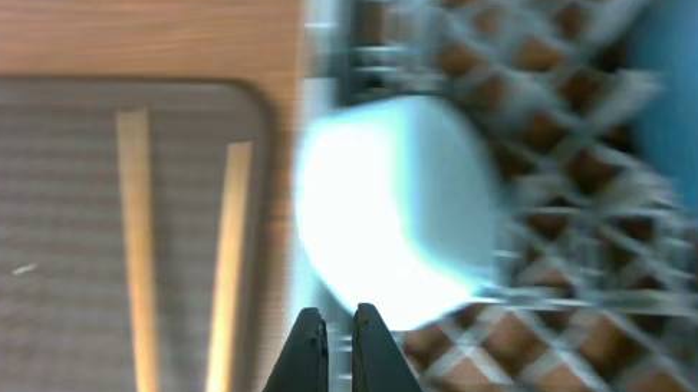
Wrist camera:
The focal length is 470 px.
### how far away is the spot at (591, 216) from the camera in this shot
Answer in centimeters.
approximately 28.6 cm

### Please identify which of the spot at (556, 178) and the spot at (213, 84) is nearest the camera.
the spot at (556, 178)

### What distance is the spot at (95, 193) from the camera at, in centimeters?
approximately 34.2 cm

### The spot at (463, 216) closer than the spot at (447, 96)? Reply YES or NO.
YES

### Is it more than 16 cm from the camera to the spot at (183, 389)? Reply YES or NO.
YES

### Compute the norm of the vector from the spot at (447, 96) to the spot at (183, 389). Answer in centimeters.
approximately 26.1 cm

